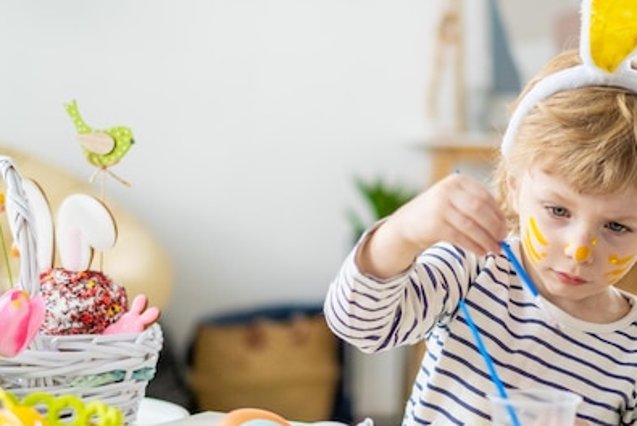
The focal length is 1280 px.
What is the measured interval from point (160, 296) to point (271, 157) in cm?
92

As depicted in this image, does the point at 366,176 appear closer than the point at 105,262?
No

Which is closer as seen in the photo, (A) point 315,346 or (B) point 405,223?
(B) point 405,223

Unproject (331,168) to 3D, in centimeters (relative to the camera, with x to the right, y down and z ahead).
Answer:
(4, -14, 409)

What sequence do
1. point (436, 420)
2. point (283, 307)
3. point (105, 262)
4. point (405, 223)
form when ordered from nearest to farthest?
point (405, 223) < point (436, 420) < point (105, 262) < point (283, 307)

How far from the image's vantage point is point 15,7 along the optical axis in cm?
381

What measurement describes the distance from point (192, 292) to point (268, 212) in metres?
0.35

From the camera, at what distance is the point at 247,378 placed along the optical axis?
370cm

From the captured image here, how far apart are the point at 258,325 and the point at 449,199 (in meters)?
2.65

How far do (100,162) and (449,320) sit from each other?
440mm

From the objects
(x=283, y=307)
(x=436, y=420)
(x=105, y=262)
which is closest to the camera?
(x=436, y=420)

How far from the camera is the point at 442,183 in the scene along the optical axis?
116cm

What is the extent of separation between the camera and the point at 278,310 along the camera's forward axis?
3852 mm

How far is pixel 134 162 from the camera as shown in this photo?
394 cm

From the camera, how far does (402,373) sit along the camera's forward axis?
13.5ft

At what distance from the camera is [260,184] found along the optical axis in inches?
159

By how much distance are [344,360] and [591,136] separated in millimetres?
2588

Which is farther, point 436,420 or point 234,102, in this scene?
point 234,102

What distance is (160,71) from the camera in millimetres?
3945

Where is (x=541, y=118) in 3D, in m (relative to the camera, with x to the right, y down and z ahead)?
(0.25, -0.10, 1.41)

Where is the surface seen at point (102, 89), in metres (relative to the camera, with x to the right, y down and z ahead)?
(-0.65, -0.37, 3.90)

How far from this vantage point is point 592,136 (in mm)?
1343

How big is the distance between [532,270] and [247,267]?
2.57 m
